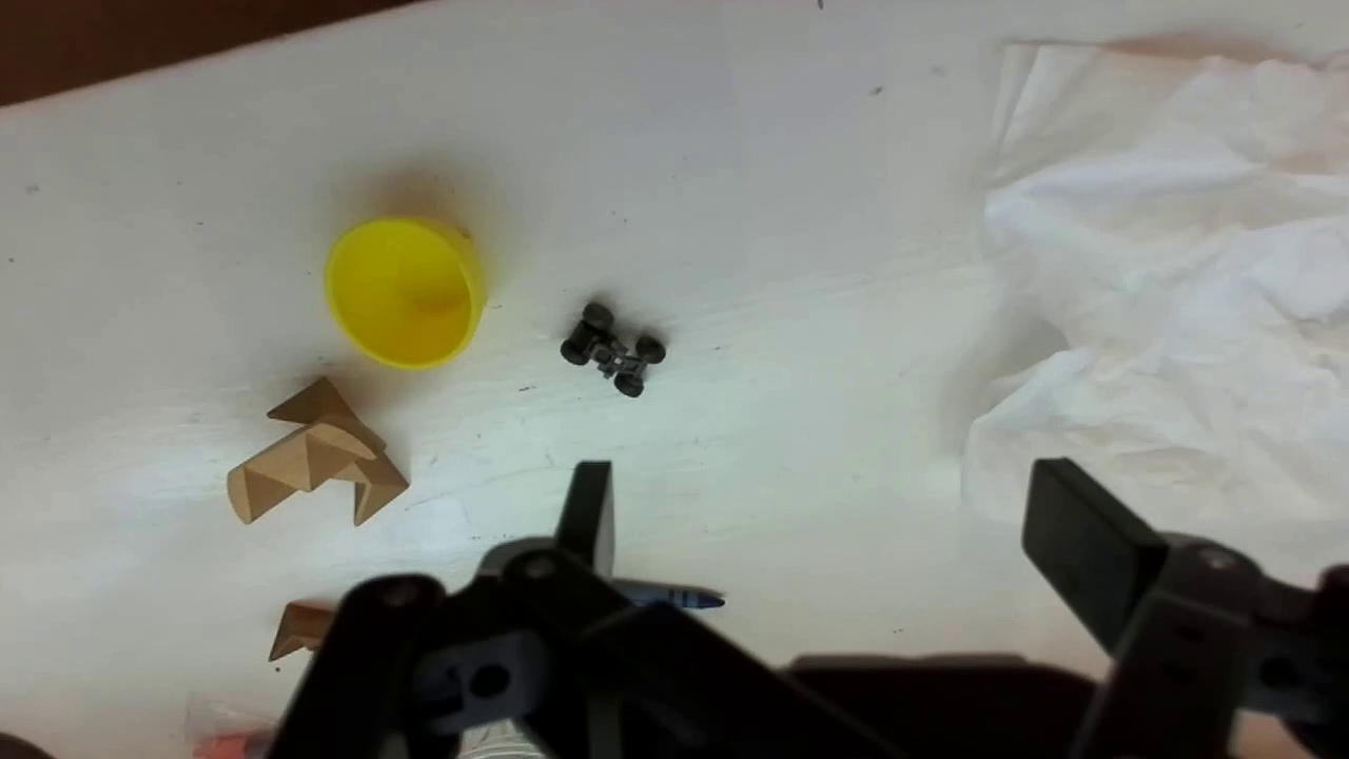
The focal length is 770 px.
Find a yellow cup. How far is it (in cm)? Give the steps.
Pixel: (405, 286)
Edges: (326, 293), (485, 293)
Apparent size = 485 − 326 = 159 px
Actual size ≈ 6.3 cm
Depth = focal length × actual size / apparent size = 770 × 6.3 / 159 = 30.5 cm
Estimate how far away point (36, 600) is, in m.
0.428
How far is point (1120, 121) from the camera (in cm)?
27.7
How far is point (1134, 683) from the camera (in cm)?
8.2
